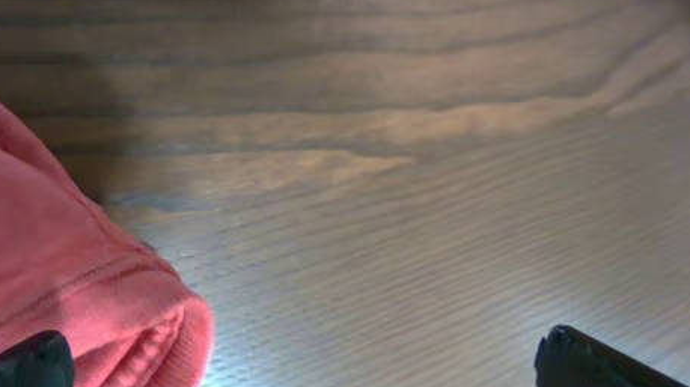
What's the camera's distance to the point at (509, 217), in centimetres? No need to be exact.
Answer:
26
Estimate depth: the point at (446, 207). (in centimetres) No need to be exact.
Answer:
24
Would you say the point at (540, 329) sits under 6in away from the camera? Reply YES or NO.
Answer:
NO
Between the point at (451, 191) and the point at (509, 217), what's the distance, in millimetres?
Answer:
41
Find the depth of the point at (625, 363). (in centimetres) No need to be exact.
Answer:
8
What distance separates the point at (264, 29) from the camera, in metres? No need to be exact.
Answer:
0.18
